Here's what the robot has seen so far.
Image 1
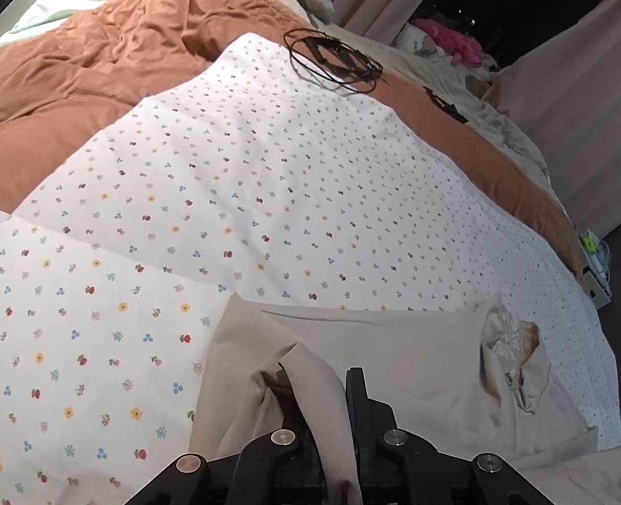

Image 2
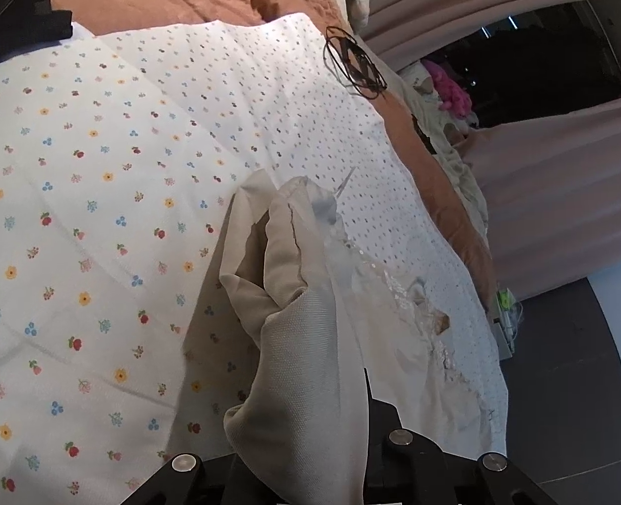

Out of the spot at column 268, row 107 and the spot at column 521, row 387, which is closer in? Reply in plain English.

The spot at column 268, row 107 sits closer.

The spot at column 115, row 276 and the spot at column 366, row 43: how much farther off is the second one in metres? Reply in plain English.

Roughly 1.090 m farther from the camera.

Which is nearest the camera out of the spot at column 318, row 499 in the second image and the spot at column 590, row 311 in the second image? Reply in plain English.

Should be the spot at column 318, row 499 in the second image.

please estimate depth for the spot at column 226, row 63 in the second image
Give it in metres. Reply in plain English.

0.348 m from the camera.

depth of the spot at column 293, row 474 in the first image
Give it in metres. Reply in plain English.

The camera is 0.066 m from the spot at column 293, row 474 in the first image.

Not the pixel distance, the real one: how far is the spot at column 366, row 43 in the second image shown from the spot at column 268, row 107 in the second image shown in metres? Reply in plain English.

Best guess: 1.240 m.

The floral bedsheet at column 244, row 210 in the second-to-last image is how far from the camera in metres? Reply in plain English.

The depth is 0.302 m.

